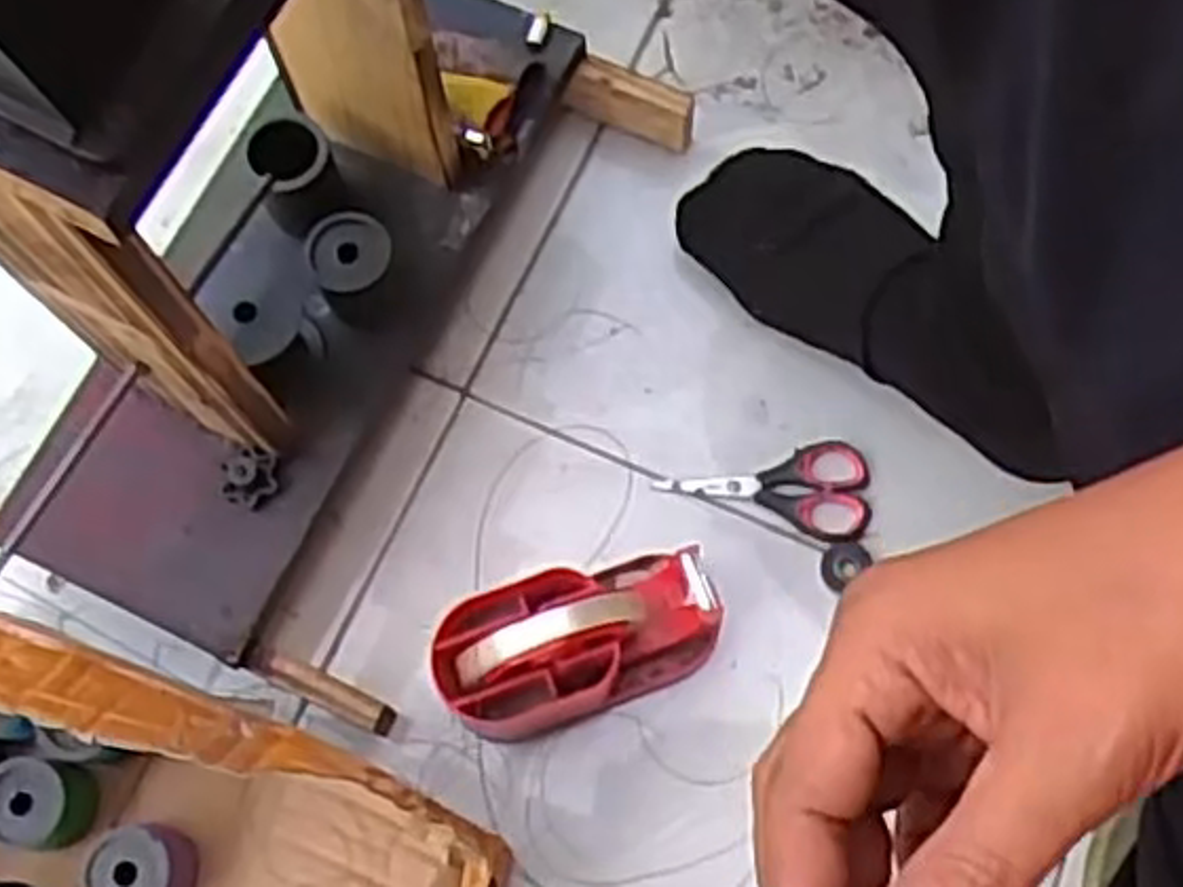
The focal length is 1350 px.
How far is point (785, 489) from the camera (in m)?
0.767
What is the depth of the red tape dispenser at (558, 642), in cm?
69.5
